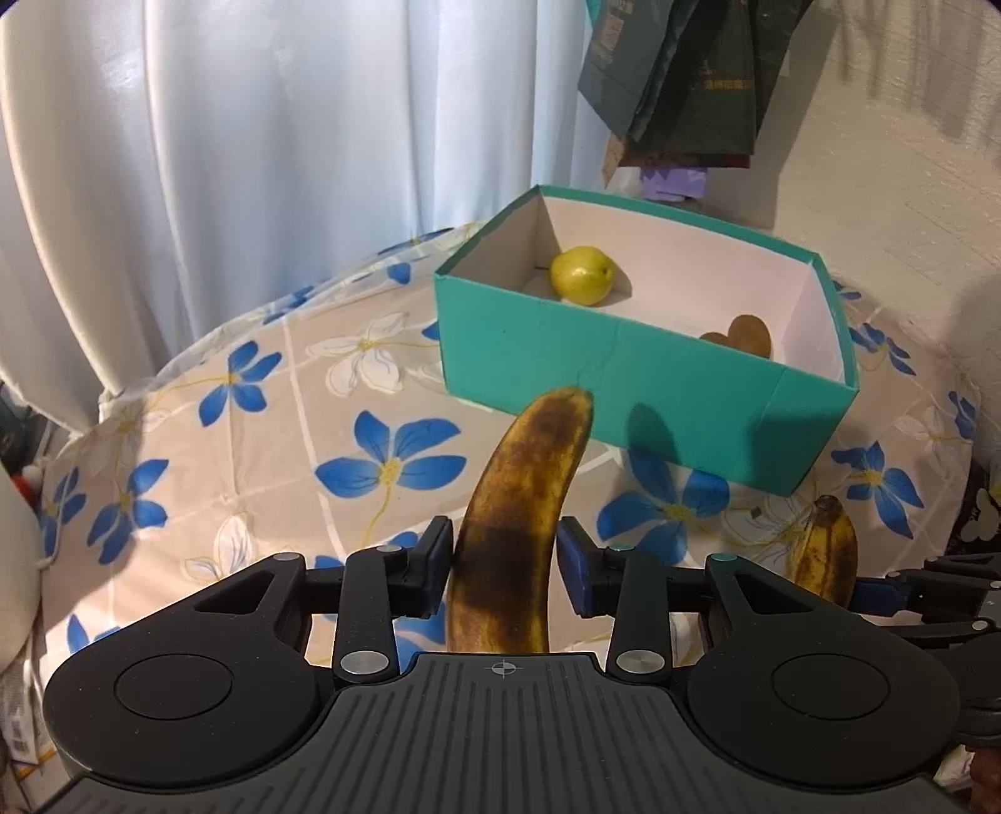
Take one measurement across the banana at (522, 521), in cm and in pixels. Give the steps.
Real span ≈ 2.8 cm
Edges: (466, 511), (556, 528)
Apparent span = √((556 - 466)² + (528 - 511)²) = 92 px
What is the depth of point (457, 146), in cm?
54.8
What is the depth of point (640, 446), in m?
0.332
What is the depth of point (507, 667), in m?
0.061
